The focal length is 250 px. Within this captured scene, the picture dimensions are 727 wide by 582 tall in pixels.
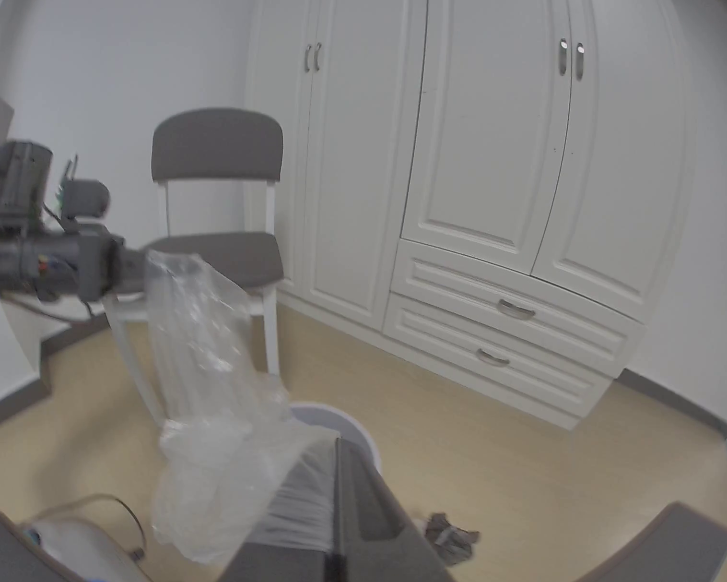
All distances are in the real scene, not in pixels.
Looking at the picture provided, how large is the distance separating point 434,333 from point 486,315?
190 millimetres

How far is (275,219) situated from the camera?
1030 millimetres

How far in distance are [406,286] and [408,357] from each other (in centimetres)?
28.8

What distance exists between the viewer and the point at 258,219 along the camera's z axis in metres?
1.079

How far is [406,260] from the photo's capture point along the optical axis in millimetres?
804

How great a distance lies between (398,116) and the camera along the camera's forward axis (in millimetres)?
668

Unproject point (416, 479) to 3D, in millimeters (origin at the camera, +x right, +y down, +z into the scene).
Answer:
(142, 454, 511)

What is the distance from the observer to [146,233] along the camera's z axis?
2.876 feet

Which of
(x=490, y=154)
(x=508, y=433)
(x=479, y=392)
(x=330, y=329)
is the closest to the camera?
(x=490, y=154)

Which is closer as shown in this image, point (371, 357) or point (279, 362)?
point (279, 362)

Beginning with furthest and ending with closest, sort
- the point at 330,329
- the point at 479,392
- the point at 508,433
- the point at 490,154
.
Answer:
the point at 330,329
the point at 479,392
the point at 508,433
the point at 490,154

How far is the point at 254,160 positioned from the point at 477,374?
0.977 metres

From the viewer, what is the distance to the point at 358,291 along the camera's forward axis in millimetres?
943

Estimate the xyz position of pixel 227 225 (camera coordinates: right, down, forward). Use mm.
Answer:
(-757, -387, 1266)

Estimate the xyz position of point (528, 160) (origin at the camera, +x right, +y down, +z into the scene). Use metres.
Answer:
(0.429, -0.337, 0.553)

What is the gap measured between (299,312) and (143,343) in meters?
0.713

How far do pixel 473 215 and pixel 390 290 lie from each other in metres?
0.361

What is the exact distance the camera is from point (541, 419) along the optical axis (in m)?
0.721

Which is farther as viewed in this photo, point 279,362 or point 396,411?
point 279,362

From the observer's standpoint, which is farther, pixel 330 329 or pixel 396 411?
pixel 330 329

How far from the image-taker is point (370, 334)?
0.993 meters

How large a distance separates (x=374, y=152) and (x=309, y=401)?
2.612 ft

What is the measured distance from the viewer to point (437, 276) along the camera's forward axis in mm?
768
